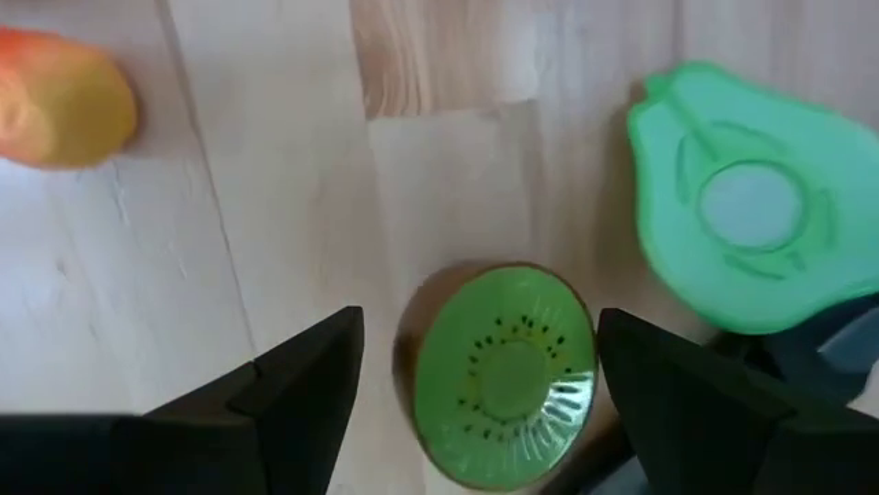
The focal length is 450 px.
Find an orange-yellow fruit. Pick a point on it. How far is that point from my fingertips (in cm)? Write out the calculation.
Where the fingertips would meet: pixel (483, 324), depth ≈ 10.9 cm
Orange-yellow fruit: pixel (62, 101), depth ≈ 9.2 cm
Ahead = object depth - fingertip depth = 9.2 - 10.9 = -1.7 cm
Right of the fingertips ≈ -8.9 cm
Down from the fingertips ≈ -4.9 cm
Total distance = √(ahead² + right² + down²) = √((-1.7)² + (-8.9)² + (-4.9)²) = 10.3 cm
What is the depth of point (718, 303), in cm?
9.4
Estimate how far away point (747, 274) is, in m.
0.09
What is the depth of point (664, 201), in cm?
9.5
